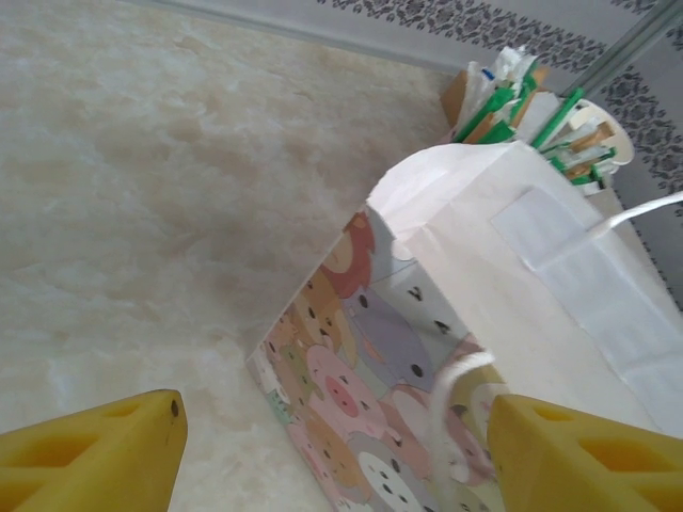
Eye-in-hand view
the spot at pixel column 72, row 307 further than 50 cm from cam nope
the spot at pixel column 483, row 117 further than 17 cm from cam yep
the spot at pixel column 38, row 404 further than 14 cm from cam yep
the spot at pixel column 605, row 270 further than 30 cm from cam nope
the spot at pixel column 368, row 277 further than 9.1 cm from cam yep
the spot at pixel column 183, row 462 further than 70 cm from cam nope
